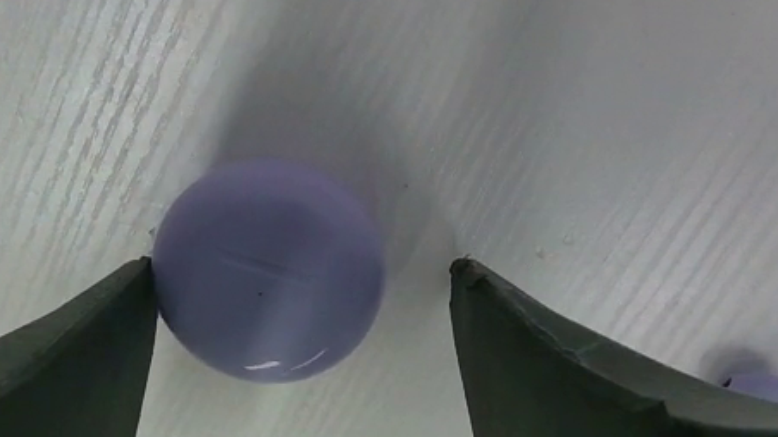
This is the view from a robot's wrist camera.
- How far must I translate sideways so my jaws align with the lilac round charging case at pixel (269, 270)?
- Left: 7 mm.
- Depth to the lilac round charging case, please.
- About 135 mm.
